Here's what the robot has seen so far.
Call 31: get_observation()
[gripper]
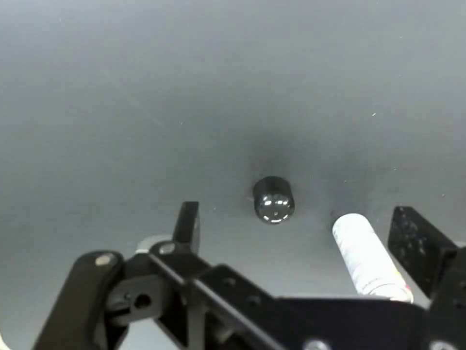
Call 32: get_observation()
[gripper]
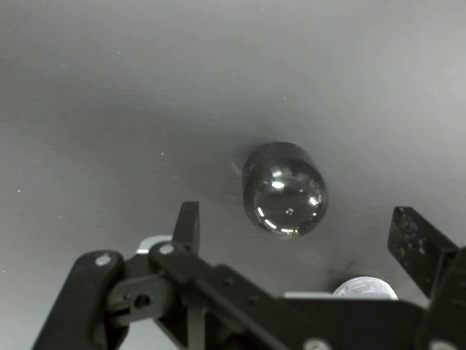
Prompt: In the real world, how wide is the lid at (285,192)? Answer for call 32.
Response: ~5.1 cm

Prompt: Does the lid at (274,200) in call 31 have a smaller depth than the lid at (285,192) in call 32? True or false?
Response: false

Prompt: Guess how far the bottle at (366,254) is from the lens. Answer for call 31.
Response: ~42.0 cm

